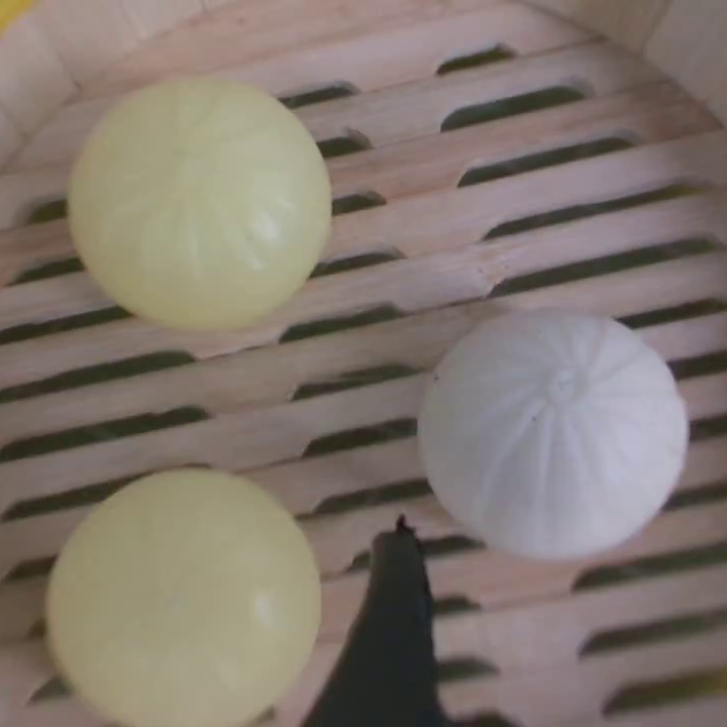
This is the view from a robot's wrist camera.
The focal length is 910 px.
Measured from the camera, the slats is 21.3 centimetres away.
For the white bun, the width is 5.0 centimetres.
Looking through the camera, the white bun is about 16.5 centimetres away.
